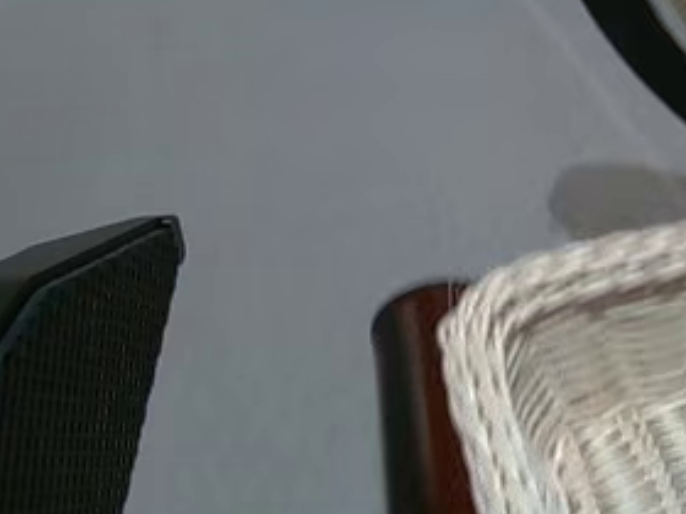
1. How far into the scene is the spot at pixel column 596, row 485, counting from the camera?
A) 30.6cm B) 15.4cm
A)
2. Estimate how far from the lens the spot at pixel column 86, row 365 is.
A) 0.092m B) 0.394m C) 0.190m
A)
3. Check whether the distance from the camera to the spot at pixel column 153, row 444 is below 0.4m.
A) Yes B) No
B)
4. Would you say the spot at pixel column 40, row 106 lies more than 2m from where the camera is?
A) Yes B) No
B)
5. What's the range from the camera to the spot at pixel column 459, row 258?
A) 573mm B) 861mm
B)
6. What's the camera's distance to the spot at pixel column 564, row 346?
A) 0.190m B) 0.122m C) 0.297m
C)
